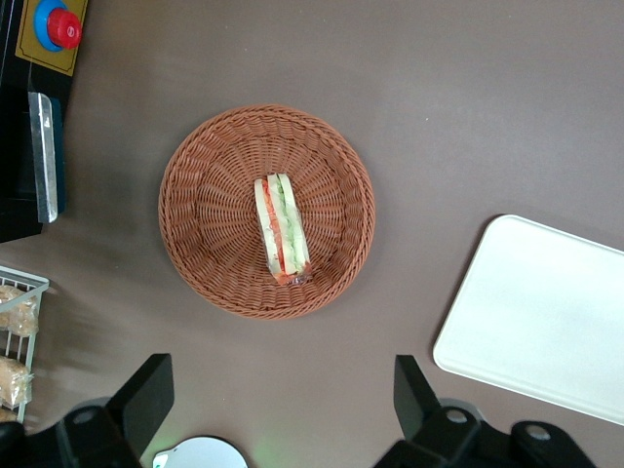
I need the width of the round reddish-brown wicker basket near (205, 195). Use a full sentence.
The round reddish-brown wicker basket near (205, 195) is approximately 294mm in width.
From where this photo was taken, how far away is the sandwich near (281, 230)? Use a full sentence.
Looking through the camera, the sandwich near (281, 230) is about 472mm away.
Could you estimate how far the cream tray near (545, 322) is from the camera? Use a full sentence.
As far as I can tell, the cream tray near (545, 322) is 588mm from the camera.
